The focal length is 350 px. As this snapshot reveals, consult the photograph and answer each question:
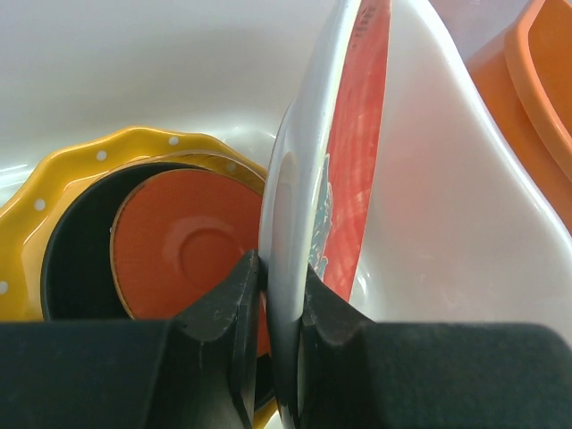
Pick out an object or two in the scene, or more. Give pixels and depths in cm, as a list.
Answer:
- plastic bin (429, 222): 26.1 cm

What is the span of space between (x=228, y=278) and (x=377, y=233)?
0.21 metres

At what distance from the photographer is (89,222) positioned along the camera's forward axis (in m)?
0.18

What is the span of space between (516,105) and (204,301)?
0.23m

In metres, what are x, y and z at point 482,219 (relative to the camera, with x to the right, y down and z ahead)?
(0.136, 0.001, 0.233)

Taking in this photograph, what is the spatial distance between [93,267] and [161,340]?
0.495ft

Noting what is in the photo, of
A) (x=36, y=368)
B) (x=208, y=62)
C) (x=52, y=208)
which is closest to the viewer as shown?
(x=36, y=368)

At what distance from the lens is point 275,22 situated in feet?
0.71

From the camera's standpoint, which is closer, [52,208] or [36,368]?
[36,368]

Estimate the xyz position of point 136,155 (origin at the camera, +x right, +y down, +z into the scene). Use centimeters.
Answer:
(-9.1, -3.9, 22.1)

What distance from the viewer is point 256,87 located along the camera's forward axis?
0.26 metres

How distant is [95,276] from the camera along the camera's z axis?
16.3 cm

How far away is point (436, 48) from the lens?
22.3 centimetres

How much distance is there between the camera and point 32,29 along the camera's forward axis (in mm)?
145

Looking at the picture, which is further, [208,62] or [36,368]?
[208,62]

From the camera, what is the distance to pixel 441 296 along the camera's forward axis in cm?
25.8

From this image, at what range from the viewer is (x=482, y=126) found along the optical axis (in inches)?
8.71
